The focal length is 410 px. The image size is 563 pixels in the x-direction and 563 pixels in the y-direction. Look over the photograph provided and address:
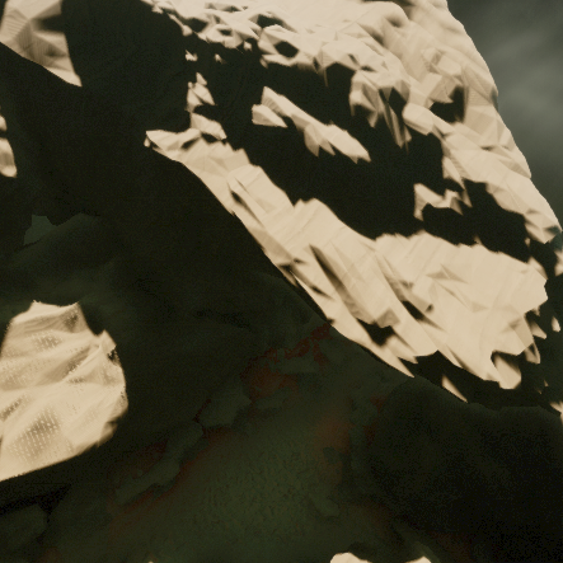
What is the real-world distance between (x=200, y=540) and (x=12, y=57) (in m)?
23.9

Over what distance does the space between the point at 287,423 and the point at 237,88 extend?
2171 cm

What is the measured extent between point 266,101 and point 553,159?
49362 millimetres

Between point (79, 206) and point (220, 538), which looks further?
point (79, 206)

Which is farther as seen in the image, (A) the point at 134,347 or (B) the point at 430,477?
(B) the point at 430,477

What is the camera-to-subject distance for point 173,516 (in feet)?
65.9

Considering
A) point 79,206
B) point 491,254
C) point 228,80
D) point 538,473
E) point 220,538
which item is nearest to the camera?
point 491,254

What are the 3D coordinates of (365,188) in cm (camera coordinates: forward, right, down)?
(1763, 371, -413)

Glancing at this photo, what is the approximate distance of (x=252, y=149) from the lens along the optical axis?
18.3 m

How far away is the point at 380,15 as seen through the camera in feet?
66.9

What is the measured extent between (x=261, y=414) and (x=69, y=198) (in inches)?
710

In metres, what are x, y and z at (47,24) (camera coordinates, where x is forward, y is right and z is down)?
(18.60, -10.97, -12.08)

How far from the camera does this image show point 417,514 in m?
25.2

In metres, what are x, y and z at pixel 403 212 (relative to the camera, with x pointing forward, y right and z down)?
(17.76, 5.42, -3.08)

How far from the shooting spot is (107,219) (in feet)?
71.1

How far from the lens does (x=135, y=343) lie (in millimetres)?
19162

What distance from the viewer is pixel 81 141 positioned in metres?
19.9

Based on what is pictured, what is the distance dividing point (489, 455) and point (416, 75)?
22412mm

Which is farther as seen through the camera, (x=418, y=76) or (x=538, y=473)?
(x=538, y=473)

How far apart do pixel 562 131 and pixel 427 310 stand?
50.8 m

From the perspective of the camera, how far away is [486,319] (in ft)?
52.0

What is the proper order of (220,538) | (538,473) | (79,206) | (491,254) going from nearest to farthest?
(491,254) < (220,538) < (79,206) < (538,473)

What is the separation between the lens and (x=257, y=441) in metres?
26.3
